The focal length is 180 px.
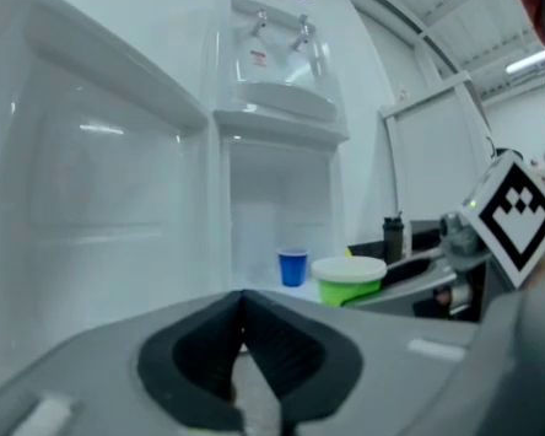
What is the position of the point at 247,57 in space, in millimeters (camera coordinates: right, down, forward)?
(-35, -317, 288)

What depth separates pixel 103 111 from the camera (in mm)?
107

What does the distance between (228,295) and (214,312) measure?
0.070 feet

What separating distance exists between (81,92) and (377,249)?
96.2 centimetres

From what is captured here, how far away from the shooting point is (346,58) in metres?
0.880

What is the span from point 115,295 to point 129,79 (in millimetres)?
211

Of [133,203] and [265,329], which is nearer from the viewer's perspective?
[265,329]

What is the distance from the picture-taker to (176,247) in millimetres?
209

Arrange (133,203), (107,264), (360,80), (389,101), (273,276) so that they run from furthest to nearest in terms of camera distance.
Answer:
(389,101) → (360,80) → (273,276) → (133,203) → (107,264)

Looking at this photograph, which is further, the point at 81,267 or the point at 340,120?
the point at 340,120

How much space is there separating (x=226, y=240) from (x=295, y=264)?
159 mm

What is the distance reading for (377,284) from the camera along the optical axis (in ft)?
0.525

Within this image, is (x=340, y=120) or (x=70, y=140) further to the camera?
(x=340, y=120)

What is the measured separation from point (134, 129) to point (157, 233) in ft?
0.389

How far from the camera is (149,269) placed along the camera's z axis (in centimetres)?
16.8

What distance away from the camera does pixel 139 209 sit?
15.7cm

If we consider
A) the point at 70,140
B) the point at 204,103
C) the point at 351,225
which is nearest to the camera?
the point at 70,140

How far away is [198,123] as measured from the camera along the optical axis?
22.0cm

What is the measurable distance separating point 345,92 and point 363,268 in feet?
3.238

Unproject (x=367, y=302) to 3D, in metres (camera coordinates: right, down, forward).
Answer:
(0.074, 0.065, 0.136)

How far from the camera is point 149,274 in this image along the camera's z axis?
16.8 cm

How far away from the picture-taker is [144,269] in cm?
16.2

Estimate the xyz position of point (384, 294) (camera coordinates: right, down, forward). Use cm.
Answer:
(9.0, 6.0, 13.9)
